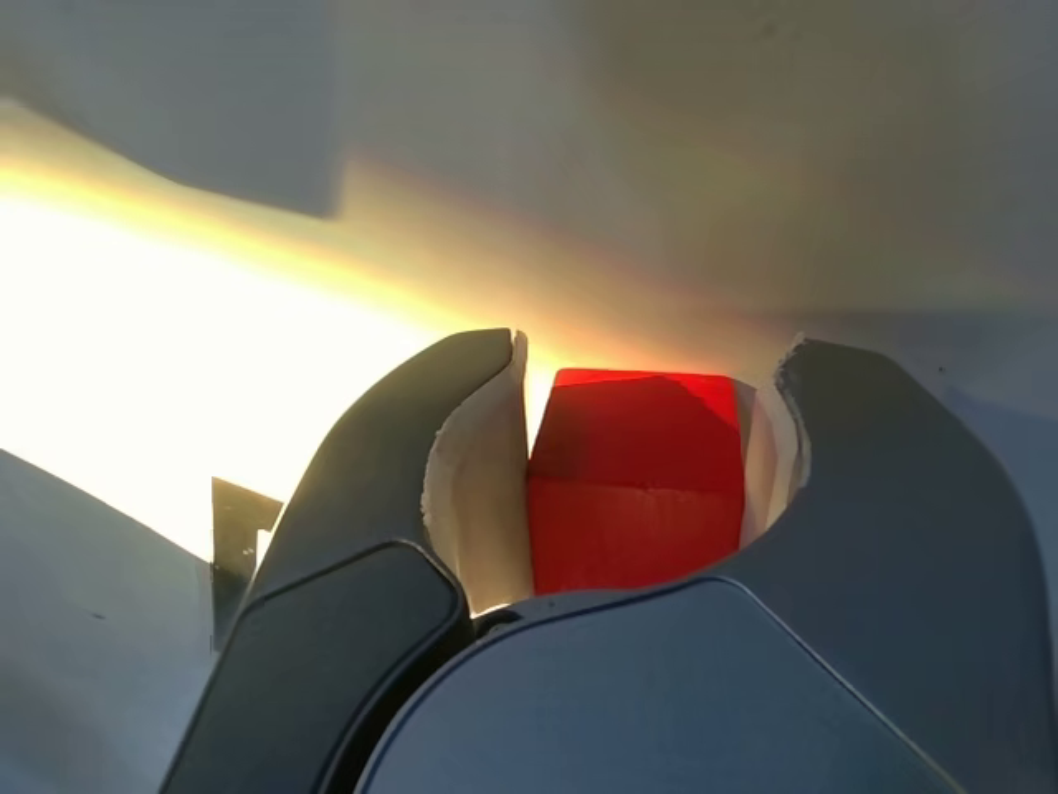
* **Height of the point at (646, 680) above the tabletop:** 10 cm
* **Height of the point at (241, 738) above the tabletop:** 11 cm
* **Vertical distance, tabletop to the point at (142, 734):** 0 cm
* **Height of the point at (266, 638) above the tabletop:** 10 cm
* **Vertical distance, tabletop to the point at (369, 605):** 9 cm
